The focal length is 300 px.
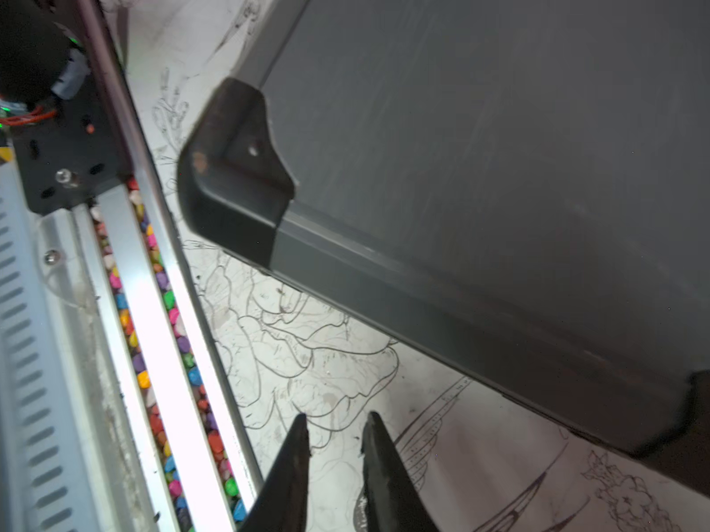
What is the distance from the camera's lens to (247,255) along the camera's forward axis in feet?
0.328

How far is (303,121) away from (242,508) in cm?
19.8

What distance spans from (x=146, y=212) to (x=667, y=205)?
0.870ft

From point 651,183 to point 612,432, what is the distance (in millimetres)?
69

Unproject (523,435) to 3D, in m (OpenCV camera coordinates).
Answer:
(0.094, 0.088, 0.176)

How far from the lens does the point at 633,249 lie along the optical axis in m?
0.092

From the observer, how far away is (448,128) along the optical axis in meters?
0.098

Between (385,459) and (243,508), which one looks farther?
(243,508)

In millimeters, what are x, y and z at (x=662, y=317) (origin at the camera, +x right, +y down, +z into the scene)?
(84, 13, 88)

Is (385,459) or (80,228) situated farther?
(80,228)

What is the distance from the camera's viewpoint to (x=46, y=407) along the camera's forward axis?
0.179m

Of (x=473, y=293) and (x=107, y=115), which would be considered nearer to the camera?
(x=473, y=293)

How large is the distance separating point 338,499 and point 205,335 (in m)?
0.120

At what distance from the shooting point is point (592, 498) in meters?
0.171

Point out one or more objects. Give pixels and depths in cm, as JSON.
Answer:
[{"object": "larger dark grey ribbed case", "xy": [516, 160], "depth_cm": 9.7}]

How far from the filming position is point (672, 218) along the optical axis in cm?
9.4

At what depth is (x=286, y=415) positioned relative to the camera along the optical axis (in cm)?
17.9

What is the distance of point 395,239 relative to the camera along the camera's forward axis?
0.297 feet
